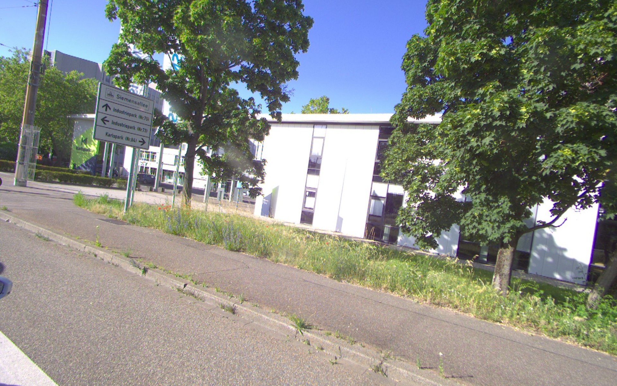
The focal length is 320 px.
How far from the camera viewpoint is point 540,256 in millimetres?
16951

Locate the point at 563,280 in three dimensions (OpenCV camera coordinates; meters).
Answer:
(13.07, 3.88, 16.36)

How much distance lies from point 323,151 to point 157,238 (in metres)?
17.4

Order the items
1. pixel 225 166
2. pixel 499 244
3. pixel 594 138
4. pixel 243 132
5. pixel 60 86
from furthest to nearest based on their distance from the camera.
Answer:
pixel 60 86 > pixel 225 166 > pixel 243 132 > pixel 499 244 > pixel 594 138

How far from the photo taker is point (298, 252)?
841 centimetres

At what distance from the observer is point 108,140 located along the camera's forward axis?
1063 cm

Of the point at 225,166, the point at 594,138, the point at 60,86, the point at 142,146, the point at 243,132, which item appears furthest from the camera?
the point at 60,86

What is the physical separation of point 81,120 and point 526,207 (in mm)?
54801

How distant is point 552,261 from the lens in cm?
1668

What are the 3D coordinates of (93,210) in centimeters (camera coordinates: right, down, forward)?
(-812, 33, 1186)

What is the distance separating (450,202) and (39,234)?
1063 centimetres

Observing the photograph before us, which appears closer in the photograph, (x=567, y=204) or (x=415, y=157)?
(x=567, y=204)

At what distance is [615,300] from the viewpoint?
247 inches

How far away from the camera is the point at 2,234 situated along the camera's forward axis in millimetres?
6783

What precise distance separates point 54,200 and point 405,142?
1478 cm

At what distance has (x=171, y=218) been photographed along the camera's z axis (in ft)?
30.4

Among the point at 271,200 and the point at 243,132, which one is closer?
the point at 243,132

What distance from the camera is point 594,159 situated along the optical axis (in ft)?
14.8

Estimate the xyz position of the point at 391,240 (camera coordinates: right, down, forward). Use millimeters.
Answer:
(5884, 2691, 22858)

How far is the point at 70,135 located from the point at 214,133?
47.0m

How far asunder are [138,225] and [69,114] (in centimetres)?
4882

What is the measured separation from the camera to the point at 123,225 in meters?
9.55

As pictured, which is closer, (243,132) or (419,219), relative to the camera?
(419,219)
